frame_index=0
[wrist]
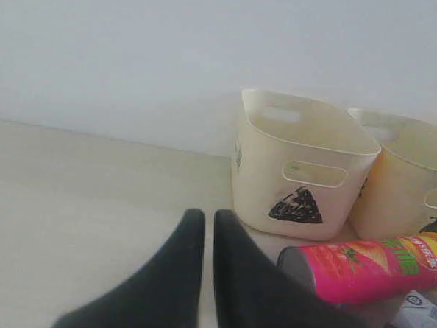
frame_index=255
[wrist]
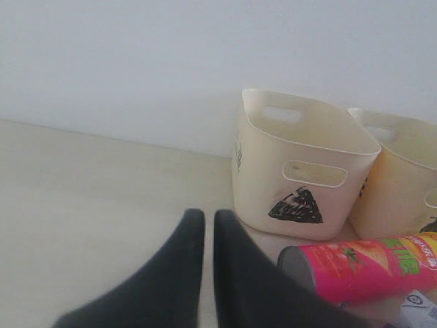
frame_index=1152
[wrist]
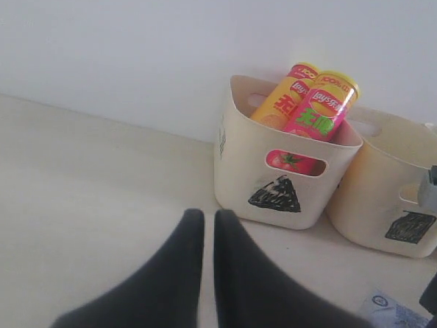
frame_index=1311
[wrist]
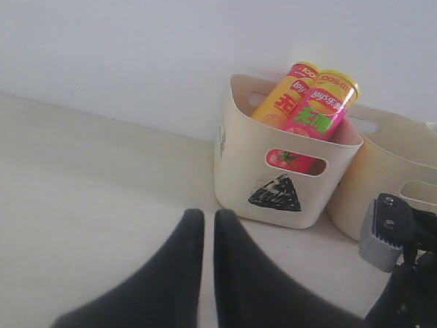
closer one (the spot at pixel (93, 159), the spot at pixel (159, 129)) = the spot at pixel (93, 159)
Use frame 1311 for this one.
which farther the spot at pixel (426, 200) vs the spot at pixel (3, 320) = the spot at pixel (426, 200)
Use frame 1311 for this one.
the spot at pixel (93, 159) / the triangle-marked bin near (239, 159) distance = 21.8 centimetres
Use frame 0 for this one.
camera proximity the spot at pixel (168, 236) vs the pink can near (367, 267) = the pink can near (367, 267)
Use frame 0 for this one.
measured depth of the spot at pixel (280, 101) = 64.4 centimetres
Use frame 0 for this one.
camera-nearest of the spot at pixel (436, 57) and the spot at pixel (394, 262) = the spot at pixel (394, 262)
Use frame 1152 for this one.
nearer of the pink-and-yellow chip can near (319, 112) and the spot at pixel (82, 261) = the spot at pixel (82, 261)
